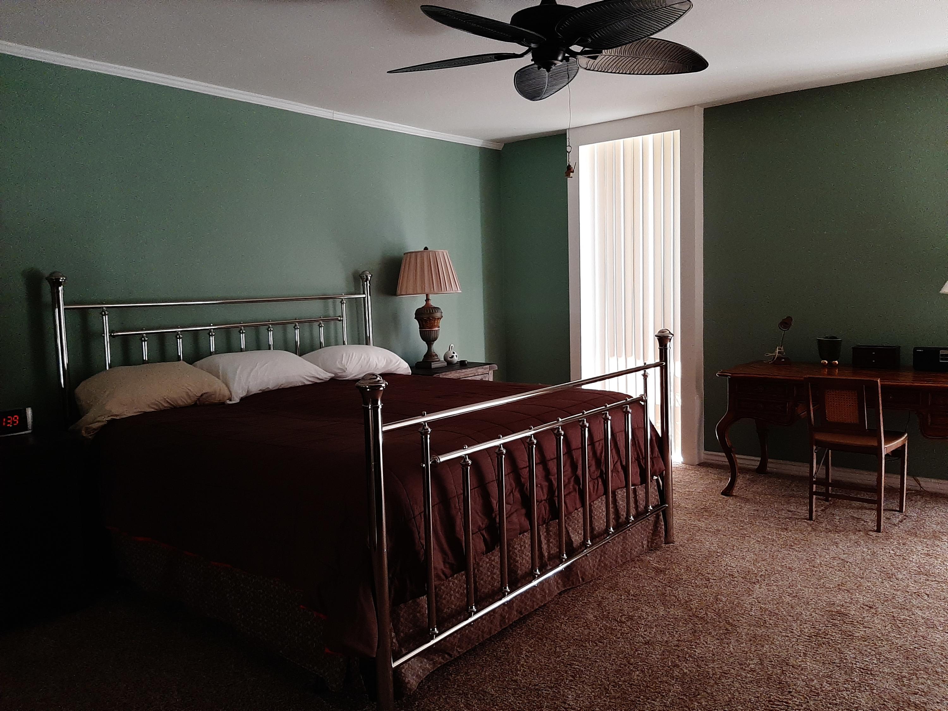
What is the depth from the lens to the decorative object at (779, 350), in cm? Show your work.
Edges: (783, 317), (780, 364)
Physical size parallel to the image plane ≈ 30.5 cm
Size in pixels = √((783 − 780)² + (364 − 317)²) = 47 px
Focal length ≈ 710 px
Depth = focal length × physical size ÷ size in pixels = 710 × 30.5 ÷ 47 = 460.7 cm
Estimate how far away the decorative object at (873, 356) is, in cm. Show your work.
Edges: (852, 356), (900, 357)
Physical size parallel to the image plane ≈ 29.3 cm
Size in pixels = √((900 − 852)² + (357 − 356)²) = 48 px
Depth = focal length × physical size ÷ size in pixels = 710 × 29.3 ÷ 48 = 433.4 cm
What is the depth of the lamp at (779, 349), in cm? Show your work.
Edges: (783, 318), (780, 364)
Physical size parallel to the image plane ≈ 30.3 cm
Size in pixels = √((783 − 780)² + (364 − 318)²) = 46 px
Depth = focal length × physical size ÷ size in pixels = 710 × 30.3 ÷ 46 = 467.7 cm
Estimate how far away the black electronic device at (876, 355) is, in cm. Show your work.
Edges: (852, 356), (900, 357)
Physical size parallel to the image plane ≈ 29.3 cm
Size in pixels = √((900 − 852)² + (357 − 356)²) = 48 px
Depth = focal length × physical size ÷ size in pixels = 710 × 29.3 ÷ 48 = 433.4 cm
